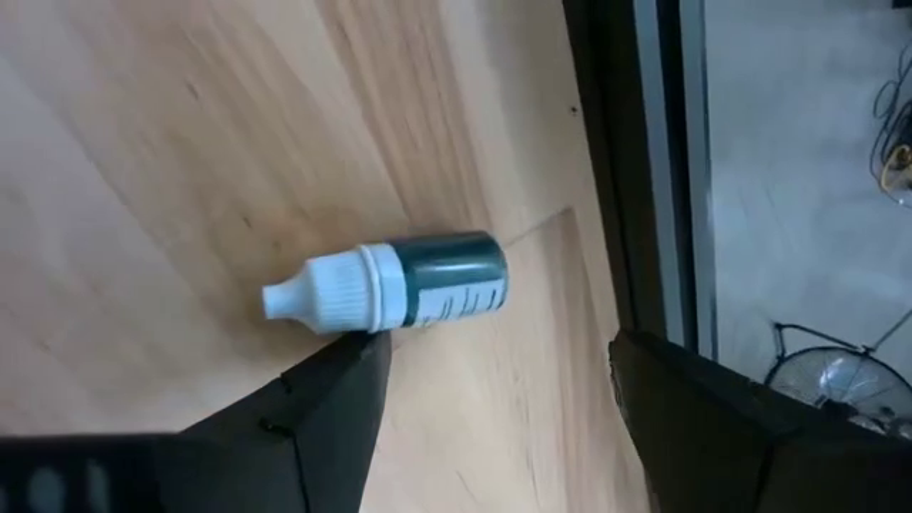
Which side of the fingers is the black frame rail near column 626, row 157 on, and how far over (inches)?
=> Right 1.6 in.
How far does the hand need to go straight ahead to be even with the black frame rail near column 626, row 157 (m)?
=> 0.046 m.
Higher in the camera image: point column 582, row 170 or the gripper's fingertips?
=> Point column 582, row 170.
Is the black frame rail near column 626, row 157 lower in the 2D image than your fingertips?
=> No.
